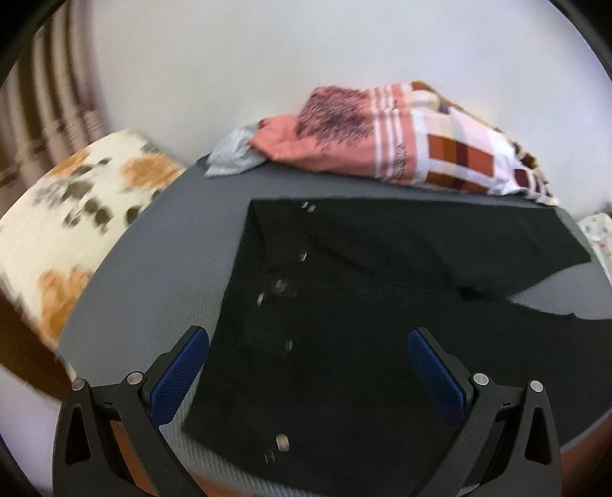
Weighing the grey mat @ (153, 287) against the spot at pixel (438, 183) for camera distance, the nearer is the grey mat @ (153, 287).
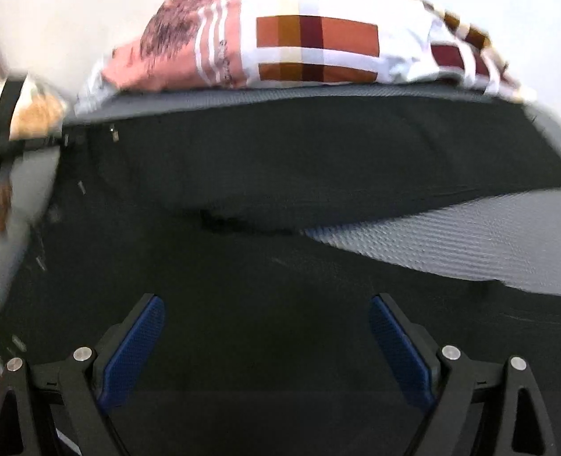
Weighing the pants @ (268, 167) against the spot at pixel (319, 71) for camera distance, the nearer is the pants @ (268, 167).
